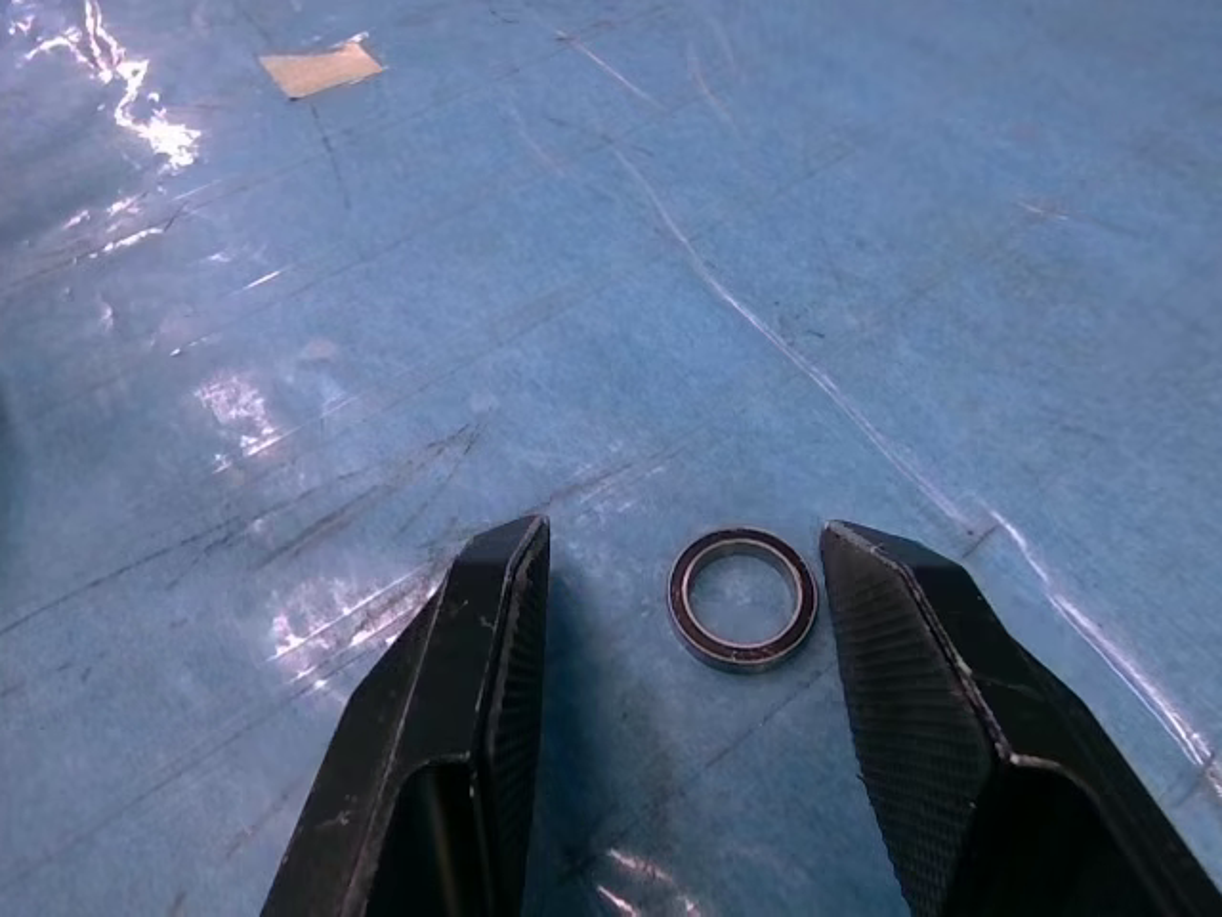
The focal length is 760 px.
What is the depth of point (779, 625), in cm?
10.4
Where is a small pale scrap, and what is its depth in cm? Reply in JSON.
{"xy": [302, 75], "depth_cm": 19.1}
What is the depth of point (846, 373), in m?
0.13
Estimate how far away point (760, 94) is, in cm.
17.5
